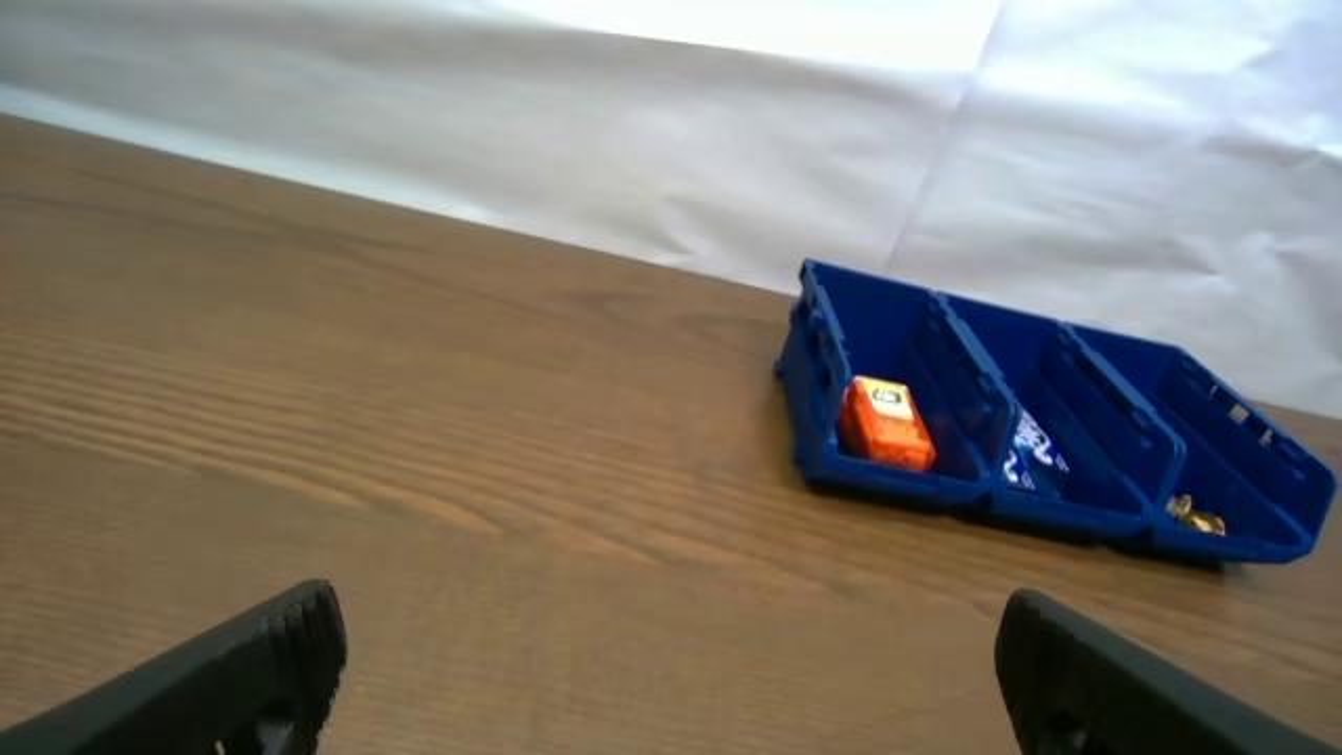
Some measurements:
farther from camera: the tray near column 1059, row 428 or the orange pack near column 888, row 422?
the tray
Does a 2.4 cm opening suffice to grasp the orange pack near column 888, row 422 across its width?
no
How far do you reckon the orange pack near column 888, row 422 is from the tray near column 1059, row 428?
around 16.0 cm
